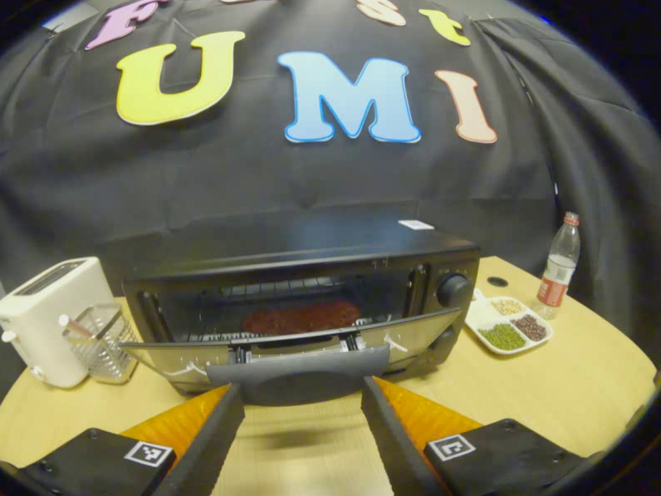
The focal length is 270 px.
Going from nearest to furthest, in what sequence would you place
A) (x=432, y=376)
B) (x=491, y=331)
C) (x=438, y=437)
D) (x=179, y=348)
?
(x=438, y=437)
(x=179, y=348)
(x=432, y=376)
(x=491, y=331)

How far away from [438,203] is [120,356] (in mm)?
807

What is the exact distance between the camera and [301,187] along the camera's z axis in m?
0.600

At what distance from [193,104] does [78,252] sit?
520 mm

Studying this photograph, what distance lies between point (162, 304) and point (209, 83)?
582 millimetres

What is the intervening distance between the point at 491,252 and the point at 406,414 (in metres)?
0.840

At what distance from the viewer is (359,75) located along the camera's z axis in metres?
0.570

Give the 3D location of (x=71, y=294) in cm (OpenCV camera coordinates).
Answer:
(-40.5, 7.6, 26.4)

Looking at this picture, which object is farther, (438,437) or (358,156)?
(358,156)

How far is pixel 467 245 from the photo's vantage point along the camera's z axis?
254 mm

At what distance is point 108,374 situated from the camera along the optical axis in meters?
0.242

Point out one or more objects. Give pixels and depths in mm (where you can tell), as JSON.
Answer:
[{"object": "door handle", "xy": [300, 375], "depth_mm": 131}, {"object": "plastic bottle", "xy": [558, 264]}, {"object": "white toaster", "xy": [48, 321]}, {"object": "wire holder", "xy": [99, 348]}, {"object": "black electric oven", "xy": [301, 294]}]

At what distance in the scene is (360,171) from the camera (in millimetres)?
625

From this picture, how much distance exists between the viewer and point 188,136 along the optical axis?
0.494m

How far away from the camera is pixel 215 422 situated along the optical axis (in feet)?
0.278

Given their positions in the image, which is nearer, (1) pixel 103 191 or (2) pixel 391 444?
(2) pixel 391 444

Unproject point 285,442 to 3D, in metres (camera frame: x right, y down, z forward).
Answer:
(-0.039, 0.233, 0.208)

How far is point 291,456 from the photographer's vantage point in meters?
0.189
